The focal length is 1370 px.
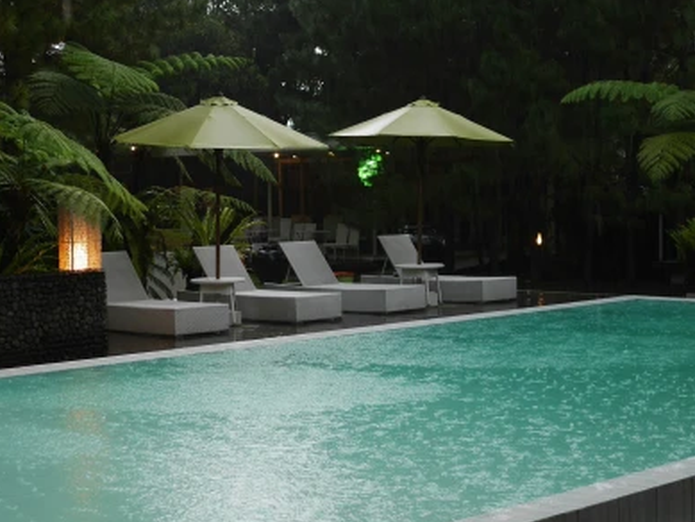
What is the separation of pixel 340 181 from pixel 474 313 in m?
8.29

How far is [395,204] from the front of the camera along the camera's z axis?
20990mm

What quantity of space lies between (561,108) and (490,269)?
3.85 meters

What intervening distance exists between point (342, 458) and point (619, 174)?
43.8 feet

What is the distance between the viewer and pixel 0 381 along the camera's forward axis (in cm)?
1018

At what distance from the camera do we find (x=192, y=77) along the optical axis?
33239 mm

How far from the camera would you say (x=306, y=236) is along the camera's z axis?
25175mm

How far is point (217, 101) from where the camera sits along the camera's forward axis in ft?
49.3

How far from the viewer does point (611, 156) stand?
64.0ft

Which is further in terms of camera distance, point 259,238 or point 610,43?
point 259,238

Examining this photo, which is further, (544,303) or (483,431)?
(544,303)

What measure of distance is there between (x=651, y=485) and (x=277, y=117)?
27.0m

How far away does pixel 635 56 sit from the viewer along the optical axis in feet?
65.1

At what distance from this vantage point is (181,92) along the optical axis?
31.1m

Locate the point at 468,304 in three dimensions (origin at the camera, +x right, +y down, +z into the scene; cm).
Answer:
(145, 52, 1642)

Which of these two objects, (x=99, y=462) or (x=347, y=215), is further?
(x=347, y=215)

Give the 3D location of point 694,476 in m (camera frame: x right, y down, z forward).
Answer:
(1.52, 0.94, 6.04)

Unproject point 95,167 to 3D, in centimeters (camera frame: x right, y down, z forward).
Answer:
(-241, -90, 1306)

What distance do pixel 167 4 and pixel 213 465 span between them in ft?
50.4

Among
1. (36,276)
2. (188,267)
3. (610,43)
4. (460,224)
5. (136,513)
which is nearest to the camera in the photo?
(136,513)

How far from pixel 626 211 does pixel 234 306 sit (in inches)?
279

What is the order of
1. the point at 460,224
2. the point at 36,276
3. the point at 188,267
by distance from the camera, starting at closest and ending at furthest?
the point at 36,276 < the point at 188,267 < the point at 460,224

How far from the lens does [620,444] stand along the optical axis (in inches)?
323
